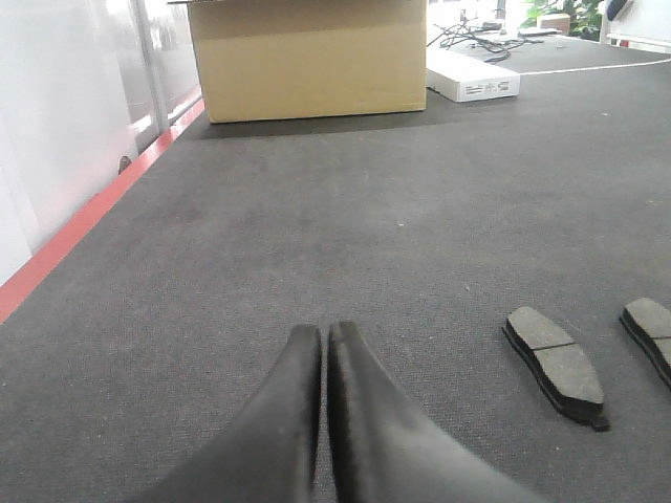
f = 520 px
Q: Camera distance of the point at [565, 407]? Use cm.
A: It's roughly 31.7 centimetres from the lens.
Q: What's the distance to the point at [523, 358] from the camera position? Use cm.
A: Estimated at 36.4 centimetres.
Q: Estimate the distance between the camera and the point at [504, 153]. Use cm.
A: Its depth is about 77.7 centimetres.
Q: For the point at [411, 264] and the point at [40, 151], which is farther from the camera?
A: The point at [40, 151] is further.
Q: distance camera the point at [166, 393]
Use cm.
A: I'd say 36.3 centimetres.
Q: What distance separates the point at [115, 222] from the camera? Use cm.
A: I'd say 65.4 centimetres.
